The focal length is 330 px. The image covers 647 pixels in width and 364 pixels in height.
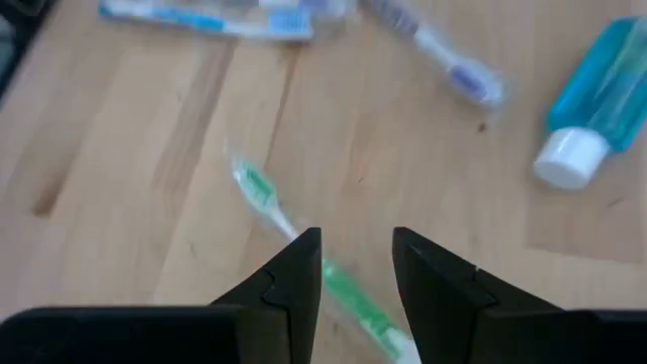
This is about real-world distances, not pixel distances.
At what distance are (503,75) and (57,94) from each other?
12.10 inches

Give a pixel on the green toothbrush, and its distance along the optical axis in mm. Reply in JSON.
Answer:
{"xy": [349, 293], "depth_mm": 158}

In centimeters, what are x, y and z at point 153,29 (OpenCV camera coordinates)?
(-13.0, -11.6, 24.5)

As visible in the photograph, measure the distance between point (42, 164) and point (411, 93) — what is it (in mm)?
251

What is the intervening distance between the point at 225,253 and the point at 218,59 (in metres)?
0.133

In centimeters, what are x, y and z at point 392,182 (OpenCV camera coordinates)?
(3.7, 0.0, 17.5)

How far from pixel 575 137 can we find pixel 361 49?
12.5cm

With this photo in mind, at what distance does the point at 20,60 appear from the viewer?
261 mm

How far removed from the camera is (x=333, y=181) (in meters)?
0.182

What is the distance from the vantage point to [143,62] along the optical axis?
0.776 feet

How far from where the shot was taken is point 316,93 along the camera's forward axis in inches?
7.92

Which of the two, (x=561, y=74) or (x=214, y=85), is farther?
(x=214, y=85)

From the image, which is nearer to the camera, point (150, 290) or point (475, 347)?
point (475, 347)

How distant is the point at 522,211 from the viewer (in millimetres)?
159

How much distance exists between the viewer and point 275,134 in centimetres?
19.7

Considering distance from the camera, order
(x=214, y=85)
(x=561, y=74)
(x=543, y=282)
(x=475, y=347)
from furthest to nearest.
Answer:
(x=214, y=85), (x=561, y=74), (x=543, y=282), (x=475, y=347)

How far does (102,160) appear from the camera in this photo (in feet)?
0.707

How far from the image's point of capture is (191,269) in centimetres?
18.1
